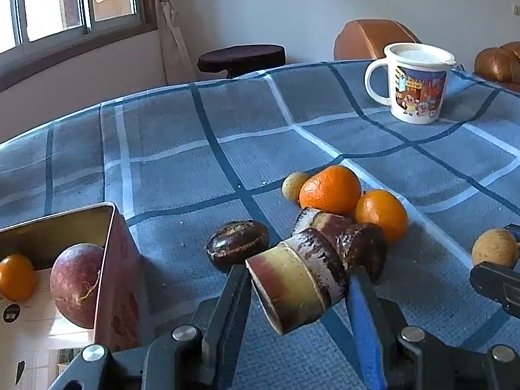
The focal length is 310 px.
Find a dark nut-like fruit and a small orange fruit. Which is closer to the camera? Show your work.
Dark nut-like fruit: pixel (242, 238), depth ≈ 19.1 cm
Small orange fruit: pixel (333, 190), depth ≈ 21.7 cm
Comparison: 19.1 < 21.7
Closer to the camera: dark nut-like fruit
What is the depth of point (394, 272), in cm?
19.4
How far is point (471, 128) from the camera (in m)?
0.367
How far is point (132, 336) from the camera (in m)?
0.142
